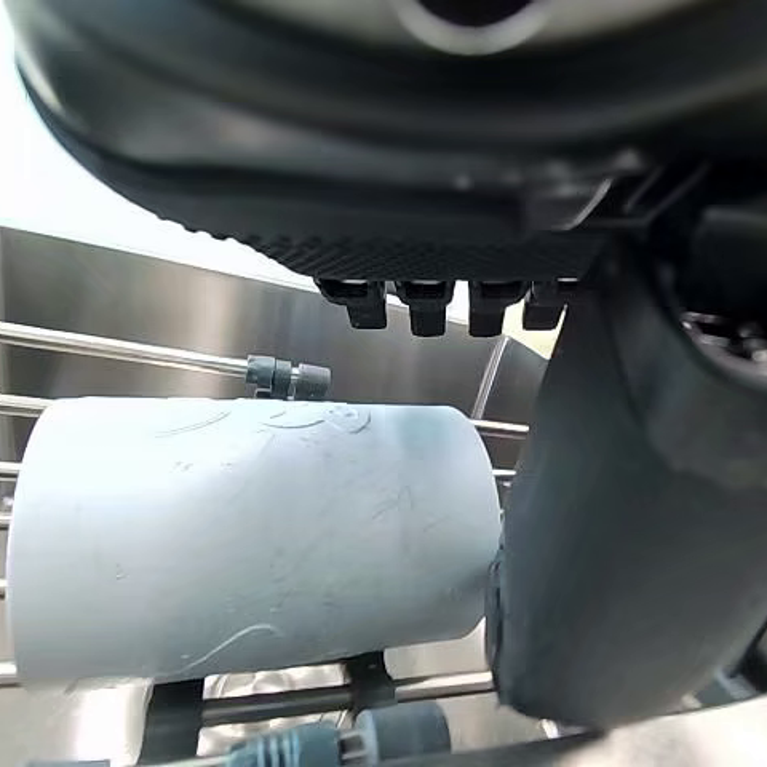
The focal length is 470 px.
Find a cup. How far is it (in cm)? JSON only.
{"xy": [246, 536], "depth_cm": 10.9}
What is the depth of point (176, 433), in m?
0.12
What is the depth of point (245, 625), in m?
0.11
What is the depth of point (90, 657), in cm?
10.0
